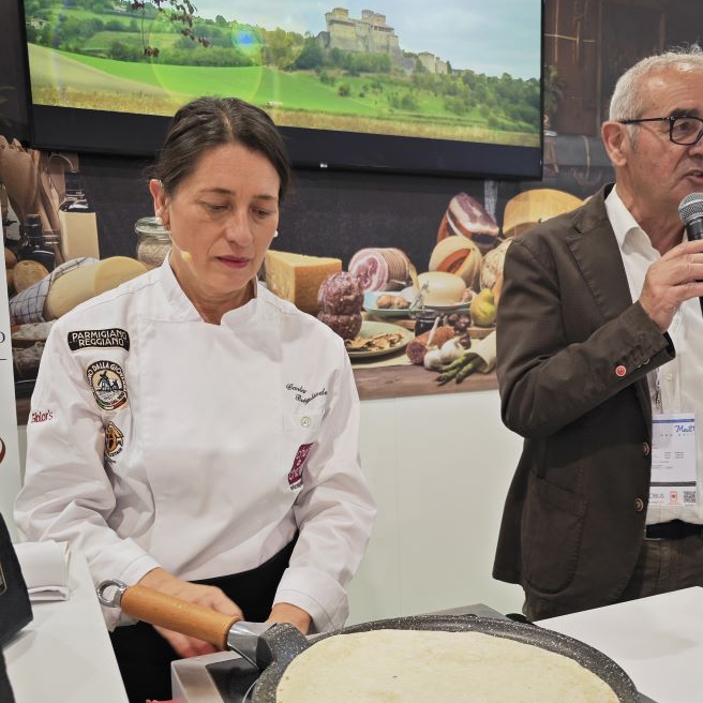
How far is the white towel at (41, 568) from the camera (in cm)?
88.3
